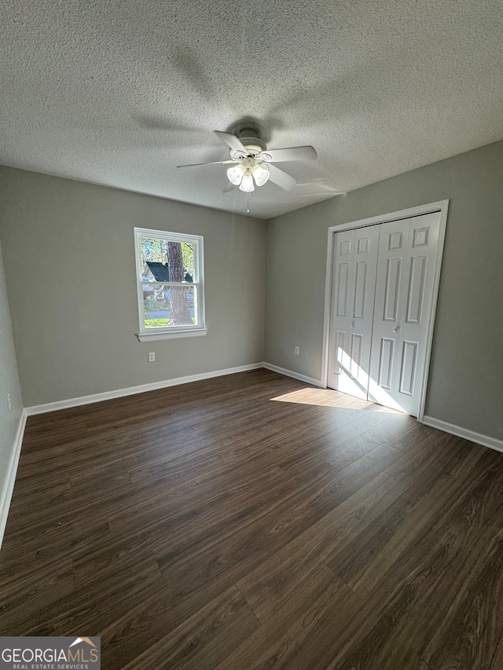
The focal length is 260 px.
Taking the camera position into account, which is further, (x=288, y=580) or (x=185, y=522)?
(x=185, y=522)

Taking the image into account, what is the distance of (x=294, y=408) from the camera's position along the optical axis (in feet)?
10.2

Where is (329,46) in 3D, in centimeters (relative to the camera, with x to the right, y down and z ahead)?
(40, -148, 133)

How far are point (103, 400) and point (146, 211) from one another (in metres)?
2.49

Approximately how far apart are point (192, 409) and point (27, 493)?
1547mm

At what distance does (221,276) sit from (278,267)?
0.98 meters

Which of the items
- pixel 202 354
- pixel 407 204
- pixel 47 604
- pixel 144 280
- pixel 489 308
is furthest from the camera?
pixel 202 354

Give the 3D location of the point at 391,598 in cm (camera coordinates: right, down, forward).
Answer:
(64, 120, 117)

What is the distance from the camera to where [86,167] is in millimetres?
2600

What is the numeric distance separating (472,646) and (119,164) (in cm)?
392

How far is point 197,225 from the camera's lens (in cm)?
377

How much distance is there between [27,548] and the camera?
1393 millimetres

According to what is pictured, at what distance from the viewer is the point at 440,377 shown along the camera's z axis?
2609mm

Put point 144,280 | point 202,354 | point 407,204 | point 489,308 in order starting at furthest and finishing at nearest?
point 202,354 > point 144,280 > point 407,204 > point 489,308

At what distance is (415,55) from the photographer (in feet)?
4.48

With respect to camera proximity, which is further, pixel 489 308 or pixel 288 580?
pixel 489 308

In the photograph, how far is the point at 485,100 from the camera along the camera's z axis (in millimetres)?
1675

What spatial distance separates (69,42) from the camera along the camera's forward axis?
1.29 metres

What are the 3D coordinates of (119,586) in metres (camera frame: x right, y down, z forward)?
(-0.62, 1.18, 1.21)

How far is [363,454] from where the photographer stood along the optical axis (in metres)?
2.21

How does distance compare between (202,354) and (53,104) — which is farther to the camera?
(202,354)

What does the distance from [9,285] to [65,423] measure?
5.01 feet

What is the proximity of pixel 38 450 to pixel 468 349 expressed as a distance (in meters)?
3.97
